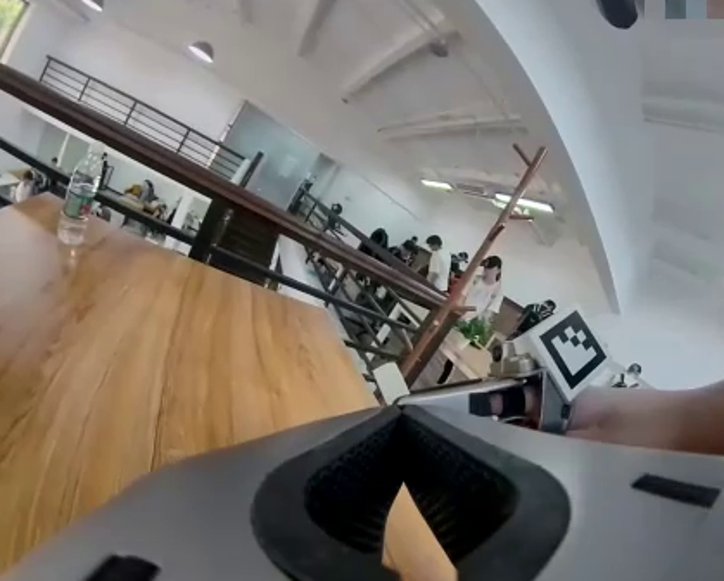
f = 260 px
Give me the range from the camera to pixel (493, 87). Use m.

It's about 2.208 metres away.

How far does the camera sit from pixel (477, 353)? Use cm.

158.6 centimetres or so.

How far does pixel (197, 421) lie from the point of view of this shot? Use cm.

It's roughly 34.2 centimetres from the lens.

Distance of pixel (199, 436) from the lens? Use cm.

Depth: 32.2 centimetres.

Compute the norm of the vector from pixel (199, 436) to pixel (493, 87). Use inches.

Roughly 138.4 inches in a straight line.

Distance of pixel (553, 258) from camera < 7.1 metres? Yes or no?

yes

